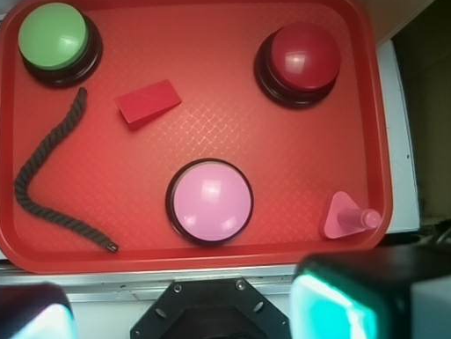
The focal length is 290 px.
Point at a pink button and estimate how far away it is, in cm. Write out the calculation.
Pixel: (210, 194)
Edges: (210, 159), (210, 244)
Apparent span = 244 − 159 = 85 px
True span ≈ 7.9 cm
Distance = focal length × true span ÷ apparent span = 290 × 7.9 ÷ 85 = 27.0 cm
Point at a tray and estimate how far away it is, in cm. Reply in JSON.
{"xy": [194, 35], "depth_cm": 31.0}
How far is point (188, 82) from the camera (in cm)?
30.6
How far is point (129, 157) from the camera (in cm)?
30.3
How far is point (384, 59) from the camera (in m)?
0.318
